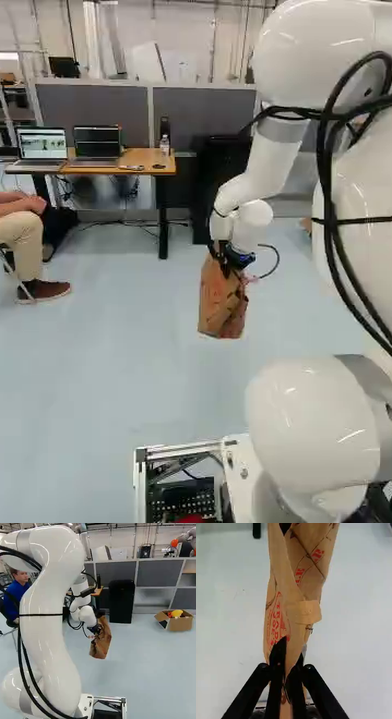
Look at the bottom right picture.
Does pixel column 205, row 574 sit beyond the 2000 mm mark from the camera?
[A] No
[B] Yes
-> A
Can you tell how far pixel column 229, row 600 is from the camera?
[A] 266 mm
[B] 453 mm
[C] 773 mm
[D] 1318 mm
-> C
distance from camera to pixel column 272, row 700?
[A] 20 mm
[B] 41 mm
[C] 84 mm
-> C
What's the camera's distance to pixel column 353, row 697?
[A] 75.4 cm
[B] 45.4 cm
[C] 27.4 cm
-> A
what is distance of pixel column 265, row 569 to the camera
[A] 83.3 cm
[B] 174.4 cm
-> A
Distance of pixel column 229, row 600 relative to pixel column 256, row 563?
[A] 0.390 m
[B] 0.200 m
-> A
